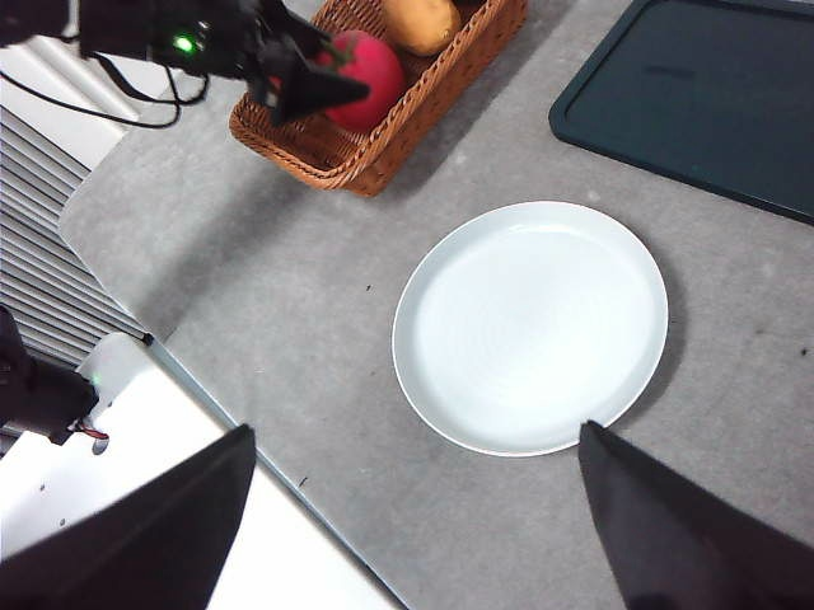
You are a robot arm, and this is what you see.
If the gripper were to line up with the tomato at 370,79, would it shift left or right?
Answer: Left
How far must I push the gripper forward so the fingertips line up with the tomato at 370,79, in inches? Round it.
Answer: 16 inches
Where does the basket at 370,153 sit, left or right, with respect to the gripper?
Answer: Left
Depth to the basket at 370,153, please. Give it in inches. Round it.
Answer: 18 inches
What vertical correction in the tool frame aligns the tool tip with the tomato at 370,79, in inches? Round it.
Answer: 3 inches up
